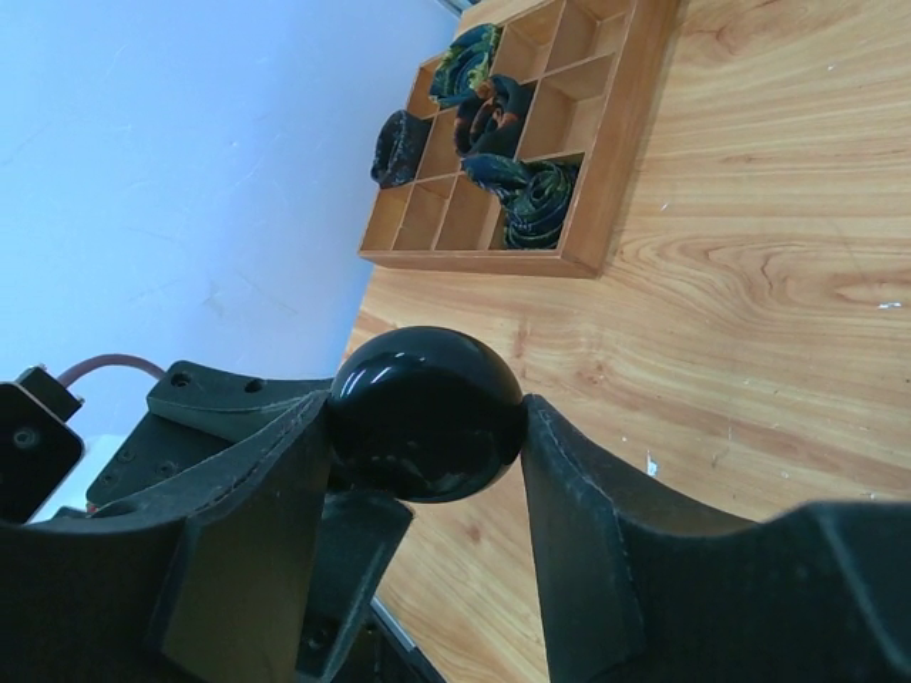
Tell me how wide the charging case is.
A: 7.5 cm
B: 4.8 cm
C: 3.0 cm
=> B
